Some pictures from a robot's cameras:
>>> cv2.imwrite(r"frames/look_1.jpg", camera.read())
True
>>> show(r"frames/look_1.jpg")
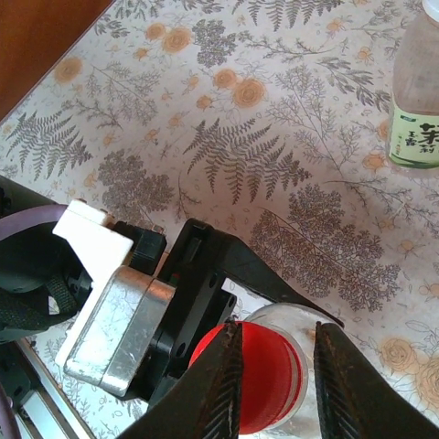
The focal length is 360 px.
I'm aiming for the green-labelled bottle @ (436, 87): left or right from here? Right
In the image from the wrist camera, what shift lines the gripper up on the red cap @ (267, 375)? 0.4 cm to the left, then 1.0 cm down
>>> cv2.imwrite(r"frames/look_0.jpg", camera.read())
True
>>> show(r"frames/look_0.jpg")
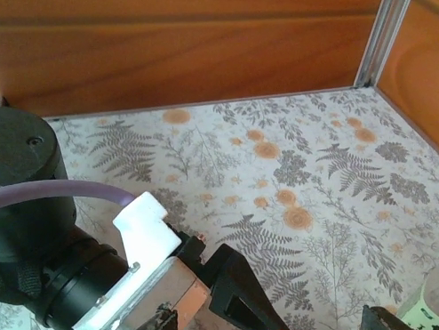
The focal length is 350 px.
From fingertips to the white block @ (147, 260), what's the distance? 7.7 cm
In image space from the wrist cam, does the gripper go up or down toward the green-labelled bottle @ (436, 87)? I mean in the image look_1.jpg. Up
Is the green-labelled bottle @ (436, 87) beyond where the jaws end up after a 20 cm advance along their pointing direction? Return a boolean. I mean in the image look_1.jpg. False
